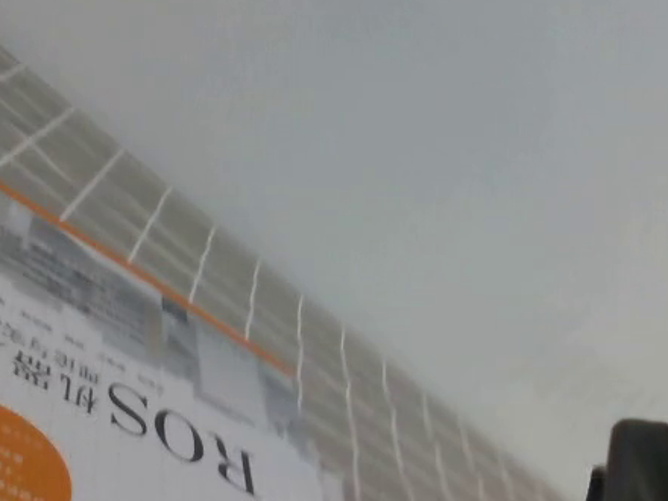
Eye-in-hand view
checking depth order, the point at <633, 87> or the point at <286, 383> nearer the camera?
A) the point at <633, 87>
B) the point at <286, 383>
B)
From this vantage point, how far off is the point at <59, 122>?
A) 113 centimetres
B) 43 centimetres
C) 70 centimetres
C)
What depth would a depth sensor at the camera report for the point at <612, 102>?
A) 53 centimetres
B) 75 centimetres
B)
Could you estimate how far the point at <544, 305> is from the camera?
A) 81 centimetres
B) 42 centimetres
A)
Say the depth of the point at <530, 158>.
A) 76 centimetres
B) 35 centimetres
A)
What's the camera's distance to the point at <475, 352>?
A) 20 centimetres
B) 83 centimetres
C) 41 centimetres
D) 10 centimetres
B)
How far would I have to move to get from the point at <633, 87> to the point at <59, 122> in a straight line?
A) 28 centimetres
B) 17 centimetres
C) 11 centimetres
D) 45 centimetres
D)
